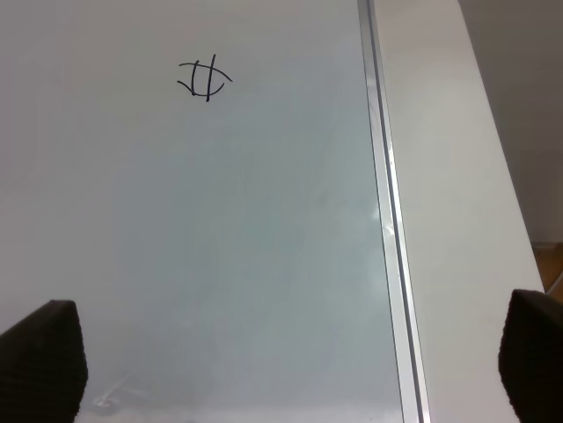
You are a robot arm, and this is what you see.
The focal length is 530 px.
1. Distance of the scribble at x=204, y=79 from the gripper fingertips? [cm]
44.4
